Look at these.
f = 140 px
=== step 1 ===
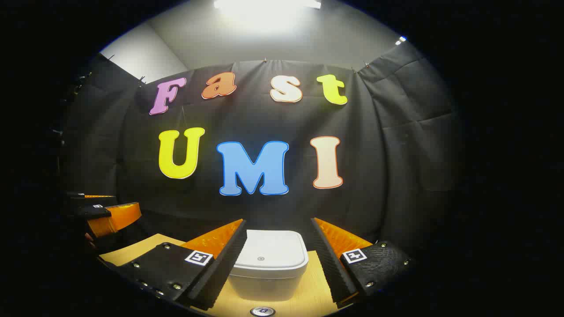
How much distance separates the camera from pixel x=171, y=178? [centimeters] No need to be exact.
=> Approximately 58 centimetres
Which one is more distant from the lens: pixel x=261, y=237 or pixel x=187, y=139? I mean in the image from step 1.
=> Pixel x=187, y=139
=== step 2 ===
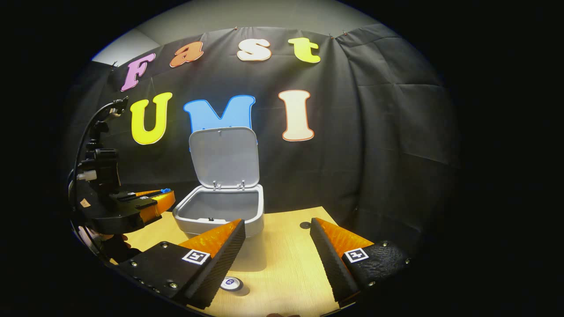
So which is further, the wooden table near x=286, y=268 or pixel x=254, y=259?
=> The wooden table near x=286, y=268
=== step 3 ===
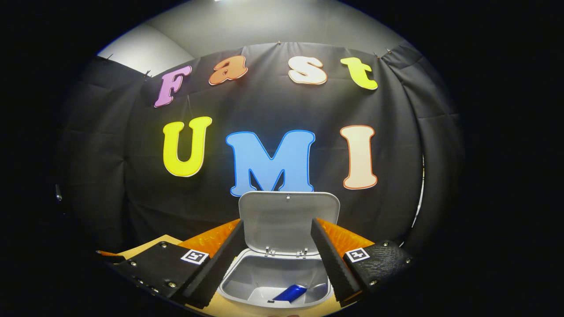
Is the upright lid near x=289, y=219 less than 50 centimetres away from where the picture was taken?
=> Yes
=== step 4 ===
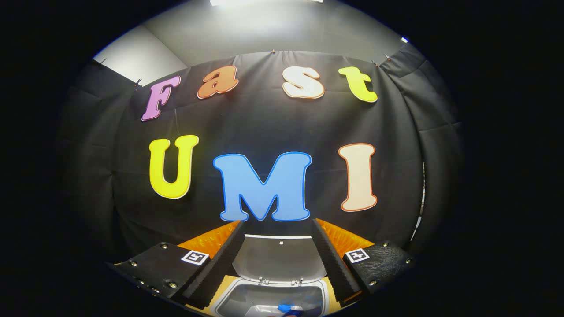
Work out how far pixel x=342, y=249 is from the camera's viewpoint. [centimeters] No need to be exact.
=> Approximately 8 centimetres
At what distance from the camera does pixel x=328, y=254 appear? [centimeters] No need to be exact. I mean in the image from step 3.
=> Approximately 8 centimetres
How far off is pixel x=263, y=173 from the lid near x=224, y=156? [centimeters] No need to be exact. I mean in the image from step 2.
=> Approximately 34 centimetres
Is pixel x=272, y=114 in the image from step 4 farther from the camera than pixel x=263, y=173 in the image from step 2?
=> No
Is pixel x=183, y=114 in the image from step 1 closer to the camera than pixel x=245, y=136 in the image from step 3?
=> No
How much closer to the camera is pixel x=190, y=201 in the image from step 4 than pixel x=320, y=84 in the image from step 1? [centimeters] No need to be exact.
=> 28 centimetres
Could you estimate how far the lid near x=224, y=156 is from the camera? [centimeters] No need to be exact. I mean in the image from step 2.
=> Approximately 36 centimetres
